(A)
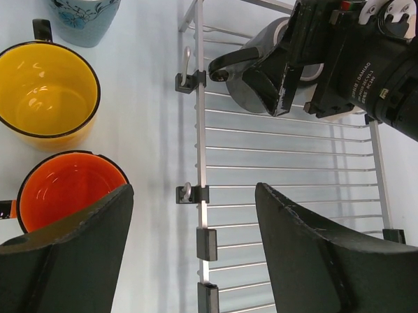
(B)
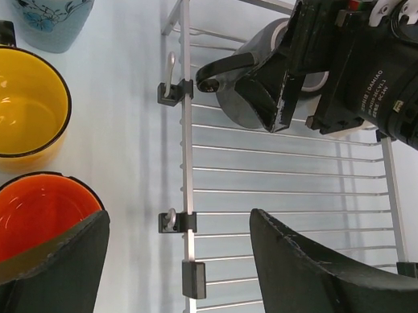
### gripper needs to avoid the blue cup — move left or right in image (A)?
right

